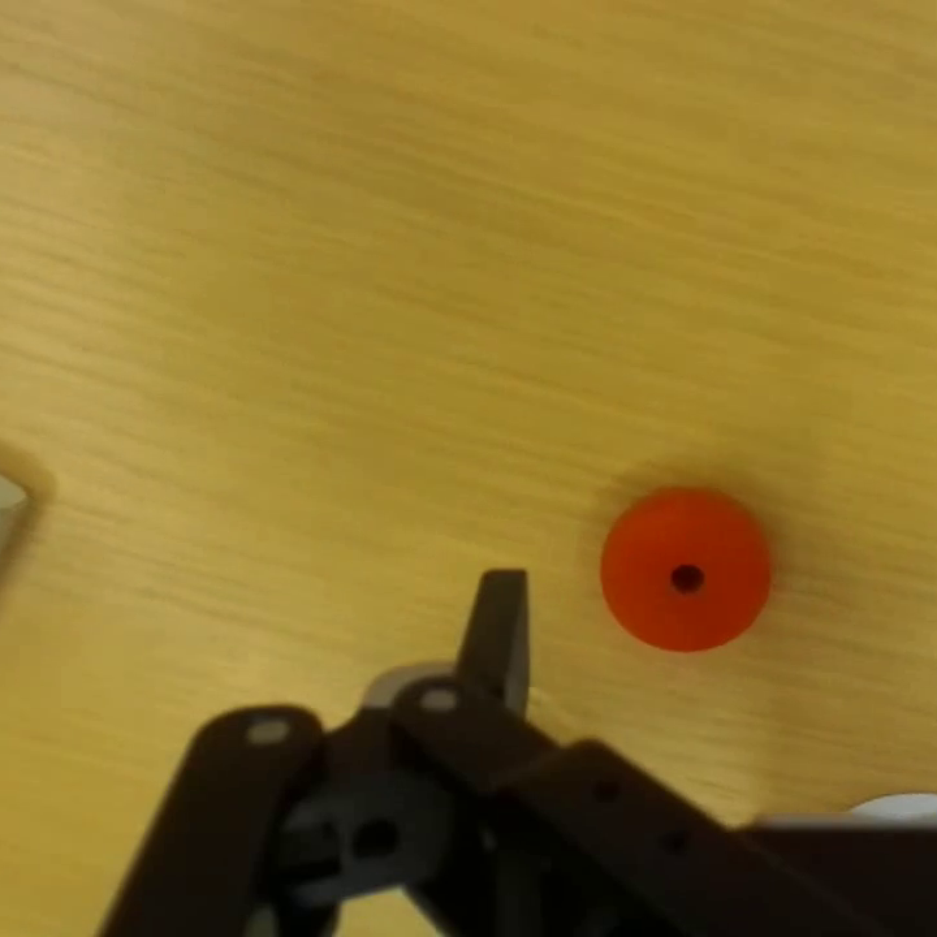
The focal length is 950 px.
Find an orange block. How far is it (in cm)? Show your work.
Location: (686, 552)
Edges: (600, 569), (772, 569)
Span in pixels = 772 − 600 = 172 px
True span ≈ 3.8 cm
Distance = focal length × true span ÷ span in pixels = 950 × 3.8 ÷ 172 = 21.0 cm
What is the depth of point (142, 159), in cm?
19.4
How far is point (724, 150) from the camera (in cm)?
18.8
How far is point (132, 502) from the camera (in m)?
0.22
